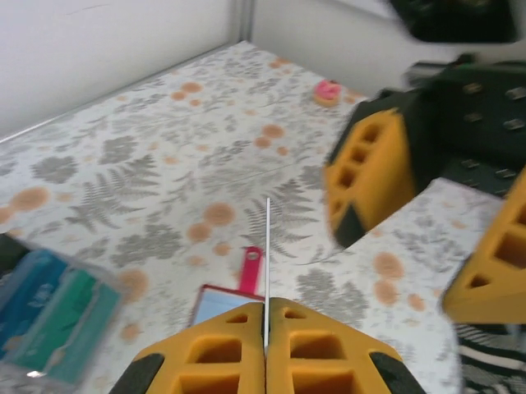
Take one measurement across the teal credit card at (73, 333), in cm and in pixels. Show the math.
True size ~ 6.1 cm
Endpoints: (42, 313), (96, 347)
Apparent size = sqrt((96 - 42)**2 + (347 - 313)**2) = 64 px
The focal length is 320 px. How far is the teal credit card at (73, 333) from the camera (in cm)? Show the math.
Distance = focal length * true size / apparent size = 320 * 6.1 / 64 = 30.5 cm
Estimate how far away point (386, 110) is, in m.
0.152
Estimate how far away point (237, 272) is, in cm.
39.5
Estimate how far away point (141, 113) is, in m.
0.578
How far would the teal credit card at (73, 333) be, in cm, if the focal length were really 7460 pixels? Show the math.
Distance = focal length * true size / apparent size = 7460 * 6.1 / 64 = 711.0 cm
